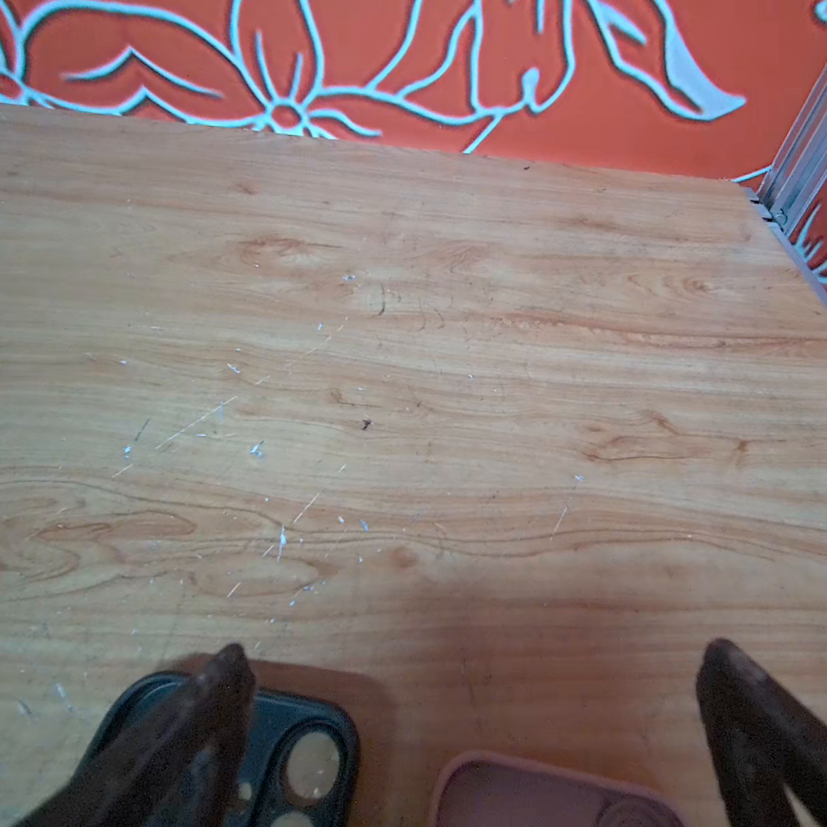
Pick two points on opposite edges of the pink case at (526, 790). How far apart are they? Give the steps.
Real span ≈ 6.3 cm
Endpoints: (435, 790), (646, 790)
Apparent span = 646 − 435 = 211 px
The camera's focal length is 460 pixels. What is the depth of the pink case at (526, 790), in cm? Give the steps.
Depth = focal length × real span / apparent span = 460 × 6.3 / 211 = 13.7 cm
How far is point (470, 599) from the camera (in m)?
0.169
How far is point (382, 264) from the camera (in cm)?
28.8
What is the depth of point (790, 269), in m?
0.328
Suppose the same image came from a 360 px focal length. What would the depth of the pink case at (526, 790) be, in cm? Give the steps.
Depth = focal length × real span / apparent span = 360 × 6.3 / 211 = 10.7 cm
